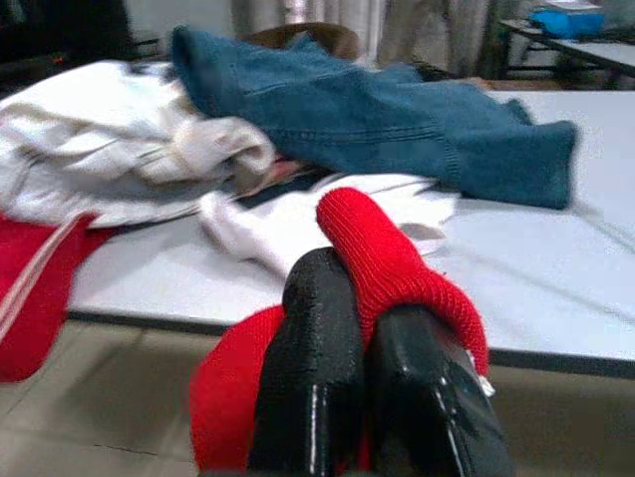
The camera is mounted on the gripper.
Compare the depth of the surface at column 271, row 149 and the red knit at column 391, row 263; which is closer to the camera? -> the red knit at column 391, row 263
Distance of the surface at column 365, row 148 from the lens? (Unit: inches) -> 15.2 in
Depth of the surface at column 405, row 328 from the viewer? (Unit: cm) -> 6.2 cm
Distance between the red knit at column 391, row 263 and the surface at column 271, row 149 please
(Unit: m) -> 0.310 m
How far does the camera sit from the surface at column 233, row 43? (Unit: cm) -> 35.4 cm
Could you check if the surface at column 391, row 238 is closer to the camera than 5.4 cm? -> no
